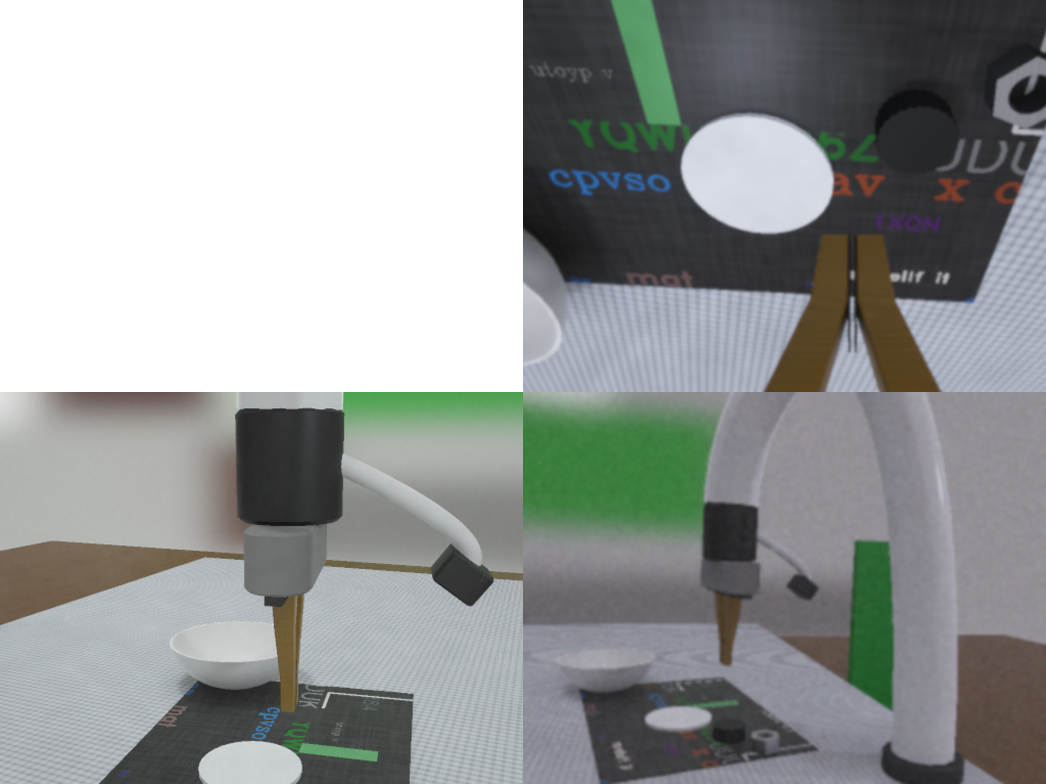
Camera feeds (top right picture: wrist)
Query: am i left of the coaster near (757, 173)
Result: No.
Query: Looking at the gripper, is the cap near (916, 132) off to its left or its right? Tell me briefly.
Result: Right, that's it.
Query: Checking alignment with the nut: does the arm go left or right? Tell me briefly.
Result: Pretty sure it's right.
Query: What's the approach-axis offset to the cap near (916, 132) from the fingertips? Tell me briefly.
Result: Approximately 6.9 centimetres.
